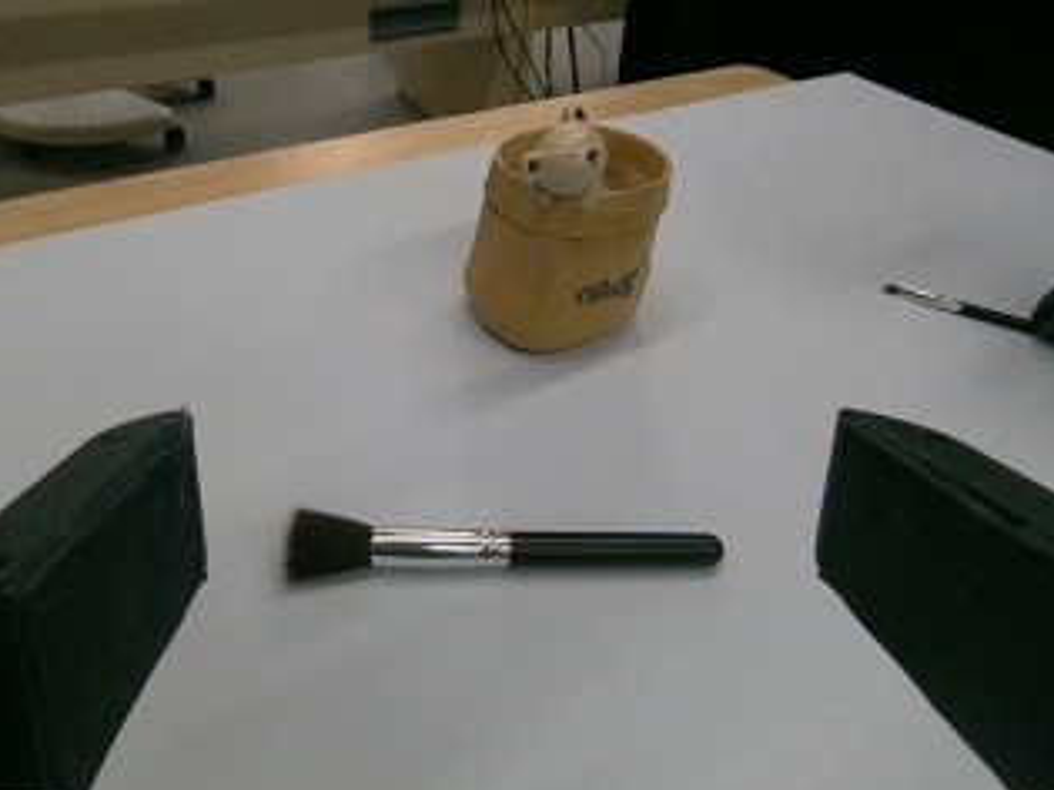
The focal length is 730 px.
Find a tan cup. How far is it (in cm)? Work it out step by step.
Location: (563, 252)
Edges: (532, 354), (595, 124)
Span in the image = sqrt((595 - 532)^2 + (354 - 124)^2) = 238 px
Physical span: about 9.9 cm
Distance from the camera = focal length * physical span / span in the image = 730 * 9.9 / 238 = 30.4 cm
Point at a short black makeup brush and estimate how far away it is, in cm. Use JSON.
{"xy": [503, 547], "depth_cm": 24.1}
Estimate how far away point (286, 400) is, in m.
0.303
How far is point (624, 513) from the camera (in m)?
0.265
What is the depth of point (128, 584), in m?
0.076
